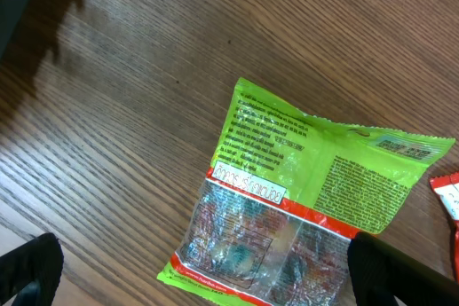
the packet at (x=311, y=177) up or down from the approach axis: down
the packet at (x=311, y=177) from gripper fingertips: 116 mm
